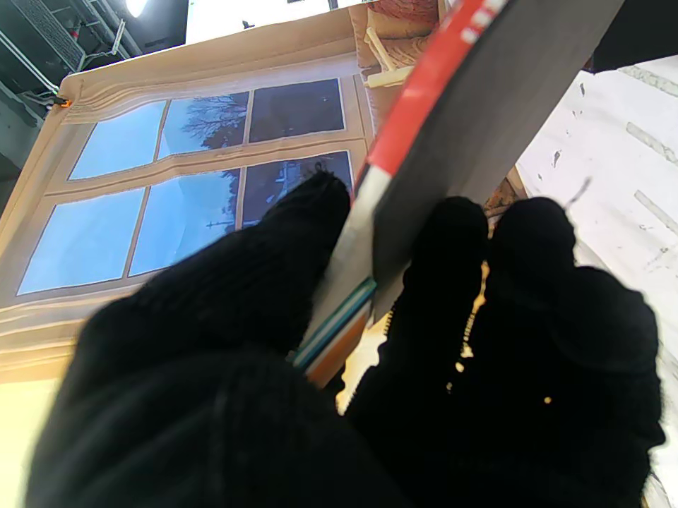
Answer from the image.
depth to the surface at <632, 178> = 30.8 cm
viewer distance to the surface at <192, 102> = 99.7 cm
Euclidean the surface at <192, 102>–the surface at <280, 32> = 32.4 cm
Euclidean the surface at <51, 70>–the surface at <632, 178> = 340.3 cm
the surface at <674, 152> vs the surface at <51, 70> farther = the surface at <51, 70>
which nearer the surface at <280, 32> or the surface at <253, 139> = the surface at <253, 139>
